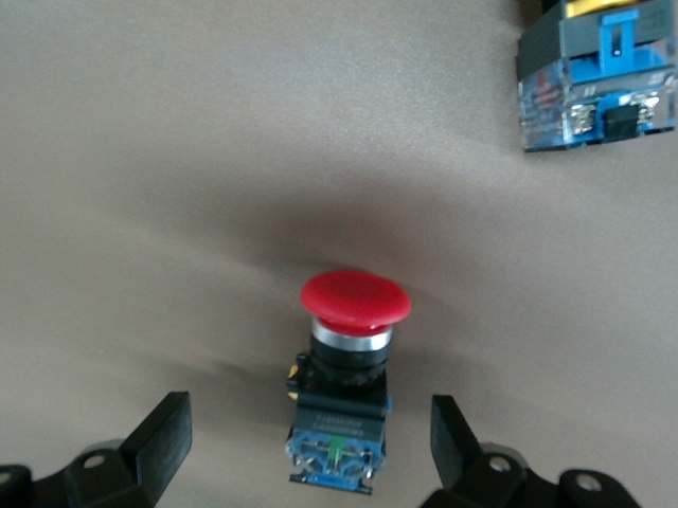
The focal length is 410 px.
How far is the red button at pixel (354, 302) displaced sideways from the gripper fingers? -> Maybe 1.5 cm to the right.
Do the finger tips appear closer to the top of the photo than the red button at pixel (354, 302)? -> No.
